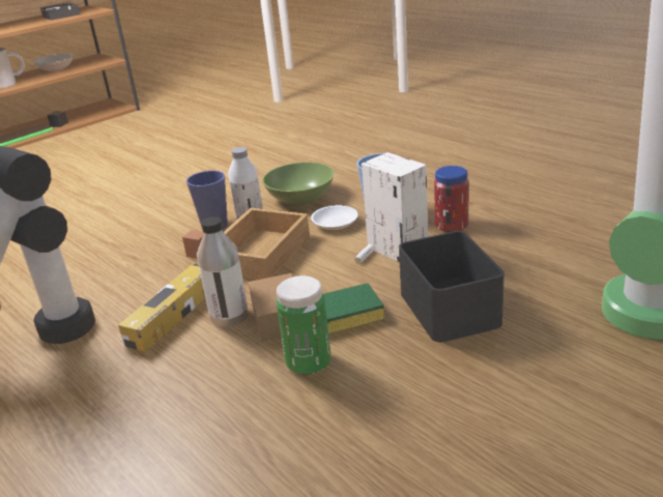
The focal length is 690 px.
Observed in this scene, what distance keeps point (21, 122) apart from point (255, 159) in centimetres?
91.9

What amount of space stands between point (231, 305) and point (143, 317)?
13.3 cm

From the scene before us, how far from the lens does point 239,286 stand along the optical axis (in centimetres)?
106.1

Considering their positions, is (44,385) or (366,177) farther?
(366,177)

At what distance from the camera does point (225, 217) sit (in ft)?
4.503

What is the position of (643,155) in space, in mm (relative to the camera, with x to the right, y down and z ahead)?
(400, -119, 886)

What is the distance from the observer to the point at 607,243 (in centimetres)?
119.3

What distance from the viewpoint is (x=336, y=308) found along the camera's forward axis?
1.048 metres

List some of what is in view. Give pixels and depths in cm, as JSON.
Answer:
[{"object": "bin", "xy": [445, 270], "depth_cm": 112.3}, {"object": "jar", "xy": [304, 324], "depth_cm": 91.2}, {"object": "box", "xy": [163, 311], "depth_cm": 106.0}, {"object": "bowl", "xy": [335, 217], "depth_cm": 136.6}]

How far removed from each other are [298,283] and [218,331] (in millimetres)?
208

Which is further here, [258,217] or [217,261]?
[258,217]

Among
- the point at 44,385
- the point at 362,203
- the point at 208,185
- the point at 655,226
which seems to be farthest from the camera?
the point at 362,203

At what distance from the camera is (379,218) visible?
3.924 ft

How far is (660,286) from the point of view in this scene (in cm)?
94.2

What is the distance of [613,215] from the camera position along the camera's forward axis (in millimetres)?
1279

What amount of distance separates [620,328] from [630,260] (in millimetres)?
108

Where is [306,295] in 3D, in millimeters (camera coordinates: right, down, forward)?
(-33, 61, 902)

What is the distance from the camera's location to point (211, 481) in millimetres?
805
